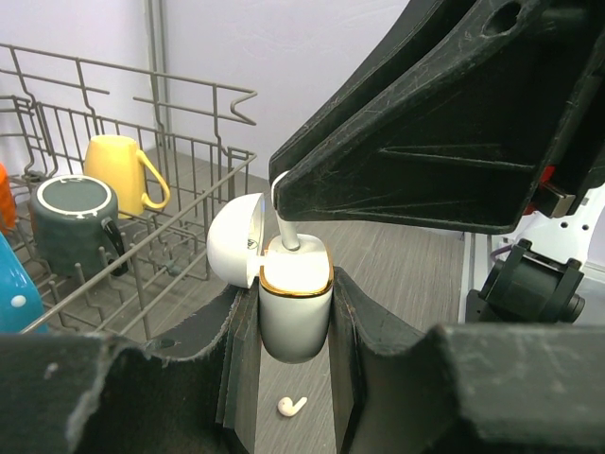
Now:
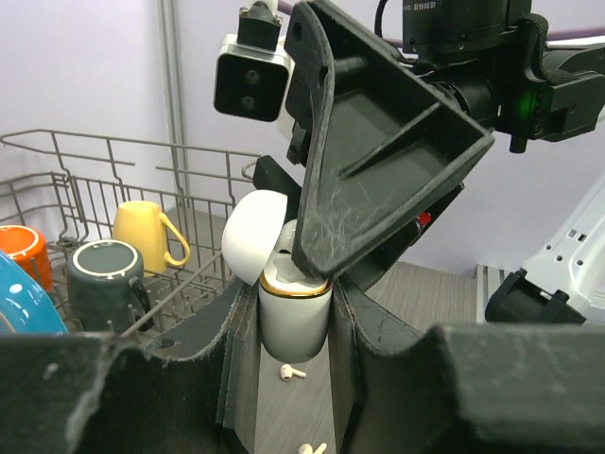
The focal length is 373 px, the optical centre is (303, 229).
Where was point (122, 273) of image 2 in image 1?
[94, 213]
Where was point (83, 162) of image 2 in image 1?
[50, 86]
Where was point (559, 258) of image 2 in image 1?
[563, 225]
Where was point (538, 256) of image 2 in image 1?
[541, 225]
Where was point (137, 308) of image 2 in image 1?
[110, 252]
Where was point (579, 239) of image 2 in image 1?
[583, 204]
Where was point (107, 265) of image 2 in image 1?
[76, 203]
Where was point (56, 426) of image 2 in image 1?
on the gripper
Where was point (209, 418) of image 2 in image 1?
on the gripper
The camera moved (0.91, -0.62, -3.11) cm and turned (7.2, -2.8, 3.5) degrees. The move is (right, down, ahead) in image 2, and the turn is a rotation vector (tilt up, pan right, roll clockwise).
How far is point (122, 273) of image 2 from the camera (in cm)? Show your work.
Match in image 1: (94, 213)
Lens distortion: small
Without the rotation = (94, 213) rotated by (-7.2, 2.8, -3.5) degrees = (117, 272)
Shift in x = 117 - 122 = -5 px, too small to triangulate
Estimated depth: about 43.0 cm
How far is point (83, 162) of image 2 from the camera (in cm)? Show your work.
Match in image 1: (50, 86)
Lens distortion: small
Without the rotation = (50, 86) rotated by (-7.2, 2.8, -3.5) degrees = (78, 155)
Shift in y = 155 - 162 = -7 px, too small to triangulate
Estimated depth: about 70.9 cm
